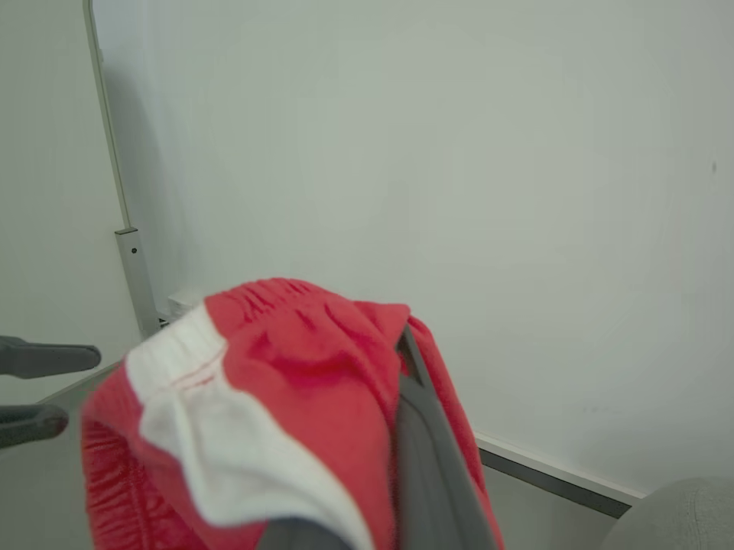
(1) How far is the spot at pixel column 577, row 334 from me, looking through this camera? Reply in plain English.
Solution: It's 551 mm away.
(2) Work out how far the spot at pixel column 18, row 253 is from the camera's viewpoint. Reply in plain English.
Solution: Maybe 595 mm.
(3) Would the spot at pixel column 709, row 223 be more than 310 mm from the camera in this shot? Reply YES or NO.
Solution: YES
